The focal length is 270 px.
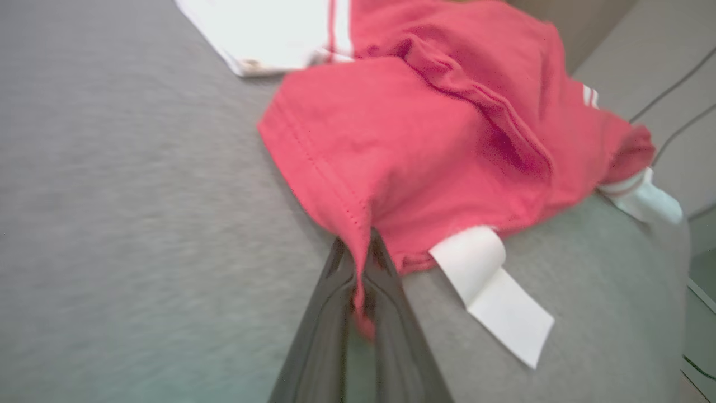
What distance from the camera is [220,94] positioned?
0.420ft

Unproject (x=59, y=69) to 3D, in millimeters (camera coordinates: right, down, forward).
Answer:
(-126, -61, 107)

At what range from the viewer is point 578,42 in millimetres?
611

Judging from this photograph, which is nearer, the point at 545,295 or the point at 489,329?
the point at 489,329

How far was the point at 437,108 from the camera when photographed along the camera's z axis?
126 mm

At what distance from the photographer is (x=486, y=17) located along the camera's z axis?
0.157 meters

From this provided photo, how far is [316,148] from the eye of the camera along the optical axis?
0.104 meters

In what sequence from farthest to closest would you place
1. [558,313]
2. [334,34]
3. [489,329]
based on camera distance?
[334,34] → [558,313] → [489,329]

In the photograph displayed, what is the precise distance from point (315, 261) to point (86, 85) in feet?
0.391

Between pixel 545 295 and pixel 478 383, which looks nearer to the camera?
pixel 478 383

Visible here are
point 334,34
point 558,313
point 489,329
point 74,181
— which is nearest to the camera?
point 74,181

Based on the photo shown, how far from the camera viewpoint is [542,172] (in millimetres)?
134

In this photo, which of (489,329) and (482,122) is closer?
(489,329)

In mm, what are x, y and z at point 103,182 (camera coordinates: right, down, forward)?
(-84, -10, 87)

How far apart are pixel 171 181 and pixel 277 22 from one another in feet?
0.468

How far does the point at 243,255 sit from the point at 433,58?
12.8 centimetres

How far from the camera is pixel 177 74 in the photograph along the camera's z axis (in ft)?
0.415

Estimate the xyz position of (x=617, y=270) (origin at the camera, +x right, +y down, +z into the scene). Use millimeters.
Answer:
(178, 38, 181)

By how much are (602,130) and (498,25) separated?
0.318 feet

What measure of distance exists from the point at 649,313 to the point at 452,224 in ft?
0.583

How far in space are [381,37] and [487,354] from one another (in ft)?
0.556

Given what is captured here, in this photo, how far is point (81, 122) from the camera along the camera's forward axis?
96mm

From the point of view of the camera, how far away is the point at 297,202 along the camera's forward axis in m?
0.108
